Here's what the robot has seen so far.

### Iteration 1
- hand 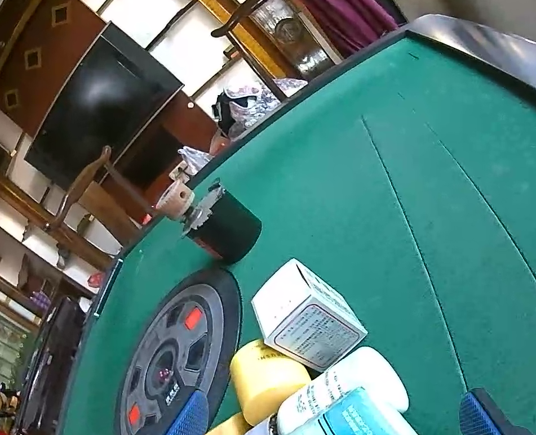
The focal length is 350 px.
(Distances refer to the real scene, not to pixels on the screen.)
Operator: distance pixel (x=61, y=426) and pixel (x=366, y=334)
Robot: About 63.1 centimetres.
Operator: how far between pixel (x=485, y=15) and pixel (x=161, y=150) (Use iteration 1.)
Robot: About 210.4 centimetres.

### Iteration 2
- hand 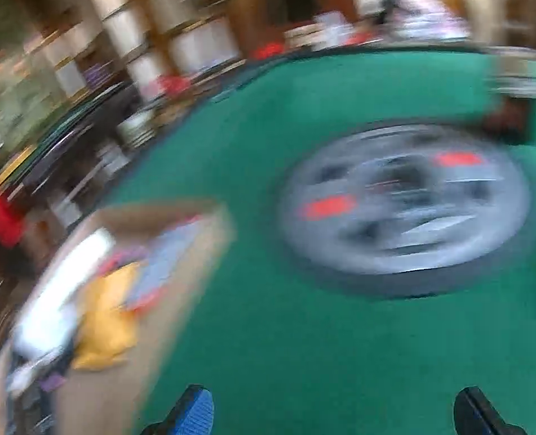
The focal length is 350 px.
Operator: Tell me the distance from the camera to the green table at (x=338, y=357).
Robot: About 18.1 centimetres.

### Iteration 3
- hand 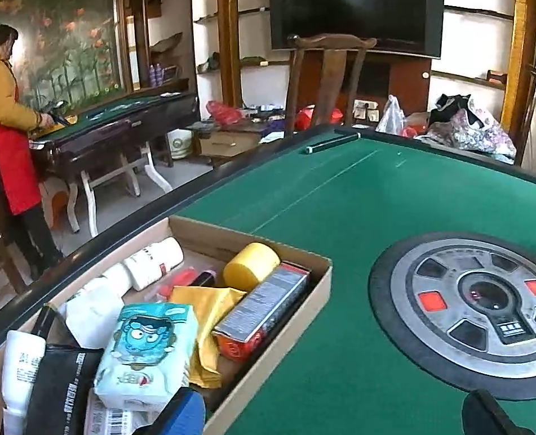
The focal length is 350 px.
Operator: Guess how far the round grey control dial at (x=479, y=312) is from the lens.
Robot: About 25.0 centimetres.
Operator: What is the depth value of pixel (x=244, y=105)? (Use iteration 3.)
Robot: About 296.9 centimetres.
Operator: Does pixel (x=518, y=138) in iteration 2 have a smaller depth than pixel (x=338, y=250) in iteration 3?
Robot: Yes.
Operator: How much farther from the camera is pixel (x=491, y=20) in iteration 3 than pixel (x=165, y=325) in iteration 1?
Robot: 118.4 centimetres.
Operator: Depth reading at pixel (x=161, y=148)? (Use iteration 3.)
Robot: About 298.8 centimetres.
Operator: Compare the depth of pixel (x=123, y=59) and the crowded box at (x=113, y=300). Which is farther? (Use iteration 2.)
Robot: Pixel (x=123, y=59).
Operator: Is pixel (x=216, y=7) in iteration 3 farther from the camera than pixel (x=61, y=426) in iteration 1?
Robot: Yes.
